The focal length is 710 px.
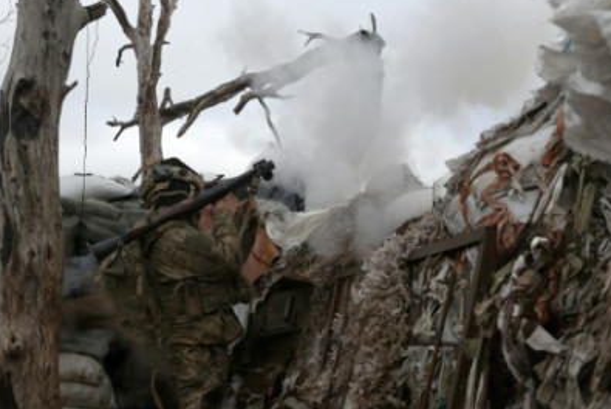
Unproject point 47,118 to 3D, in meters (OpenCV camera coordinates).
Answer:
(-1.22, -0.40, 3.33)

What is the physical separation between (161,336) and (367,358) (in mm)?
2223

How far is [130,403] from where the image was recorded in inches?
221

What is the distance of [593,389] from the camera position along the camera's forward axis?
1851 mm

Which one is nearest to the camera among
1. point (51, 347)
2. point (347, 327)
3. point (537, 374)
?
point (537, 374)

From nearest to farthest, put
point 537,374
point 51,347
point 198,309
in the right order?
point 537,374, point 51,347, point 198,309

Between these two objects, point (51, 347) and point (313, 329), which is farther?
point (313, 329)

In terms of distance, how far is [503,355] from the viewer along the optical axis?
2.47 metres

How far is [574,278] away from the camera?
2.34 m

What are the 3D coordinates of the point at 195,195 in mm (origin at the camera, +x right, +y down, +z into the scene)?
(-809, -60, 5219)

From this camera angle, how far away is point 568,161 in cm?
267

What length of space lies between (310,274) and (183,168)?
1.26 metres

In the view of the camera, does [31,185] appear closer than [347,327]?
Yes

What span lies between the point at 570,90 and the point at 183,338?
392 centimetres

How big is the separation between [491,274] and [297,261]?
3014 mm

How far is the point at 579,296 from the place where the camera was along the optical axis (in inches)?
88.5

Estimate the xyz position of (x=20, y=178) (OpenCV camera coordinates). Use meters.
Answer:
(-1.31, -0.12, 3.23)

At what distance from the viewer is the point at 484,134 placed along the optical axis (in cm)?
354

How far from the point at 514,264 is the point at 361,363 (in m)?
1.12

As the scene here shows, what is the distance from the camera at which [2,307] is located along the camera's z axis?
3.16m

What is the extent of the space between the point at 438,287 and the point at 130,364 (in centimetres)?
322

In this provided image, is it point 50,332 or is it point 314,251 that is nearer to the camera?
point 50,332

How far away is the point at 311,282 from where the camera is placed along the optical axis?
5.55 metres
